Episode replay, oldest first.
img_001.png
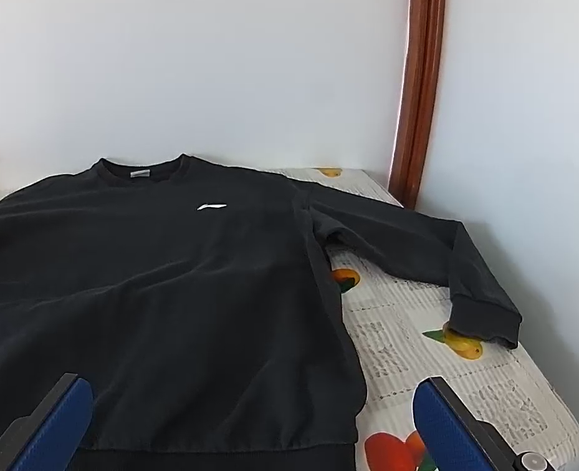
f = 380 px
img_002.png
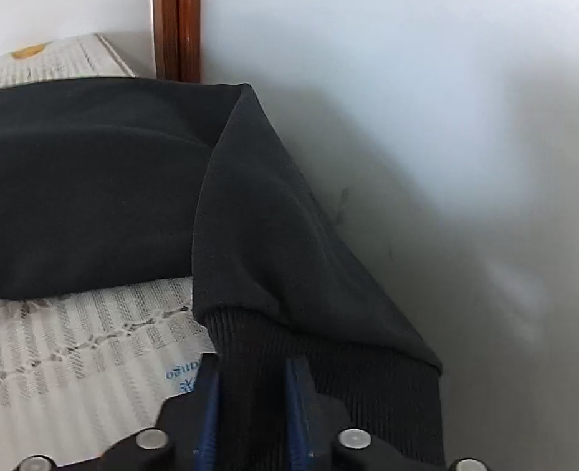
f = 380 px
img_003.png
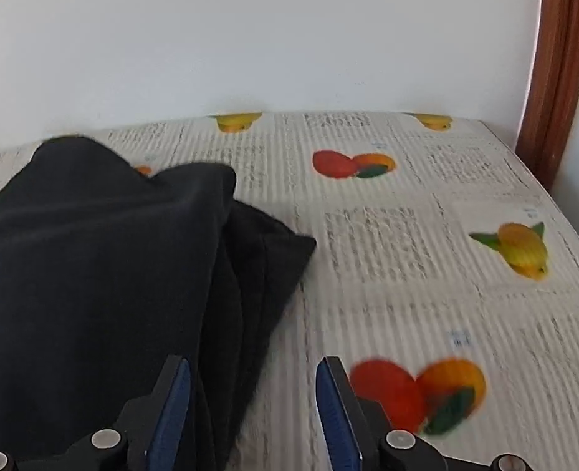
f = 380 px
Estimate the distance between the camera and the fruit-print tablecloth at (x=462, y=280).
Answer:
26.9 cm
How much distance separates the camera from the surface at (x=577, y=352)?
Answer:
21.8 cm
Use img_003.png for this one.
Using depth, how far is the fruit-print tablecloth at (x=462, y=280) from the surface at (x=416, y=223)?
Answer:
6.6 cm
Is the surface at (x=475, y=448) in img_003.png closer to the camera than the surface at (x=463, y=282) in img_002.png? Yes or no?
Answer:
yes
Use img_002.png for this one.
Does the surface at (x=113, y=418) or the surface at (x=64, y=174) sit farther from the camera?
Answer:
the surface at (x=64, y=174)
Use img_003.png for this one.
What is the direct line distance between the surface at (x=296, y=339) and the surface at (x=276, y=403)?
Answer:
4.6 cm
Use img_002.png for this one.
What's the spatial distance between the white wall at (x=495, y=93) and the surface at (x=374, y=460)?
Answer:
18.3 cm
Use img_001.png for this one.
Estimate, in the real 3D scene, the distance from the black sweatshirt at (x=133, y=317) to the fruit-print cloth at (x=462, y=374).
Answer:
34.9 cm
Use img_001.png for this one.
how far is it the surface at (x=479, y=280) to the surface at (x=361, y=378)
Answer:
26.1 cm
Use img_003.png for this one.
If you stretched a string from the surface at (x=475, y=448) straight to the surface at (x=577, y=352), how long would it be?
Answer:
12.2 cm
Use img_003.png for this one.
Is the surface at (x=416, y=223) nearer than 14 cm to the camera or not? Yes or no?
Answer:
no
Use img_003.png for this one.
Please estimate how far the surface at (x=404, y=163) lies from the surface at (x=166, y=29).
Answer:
30.5 cm
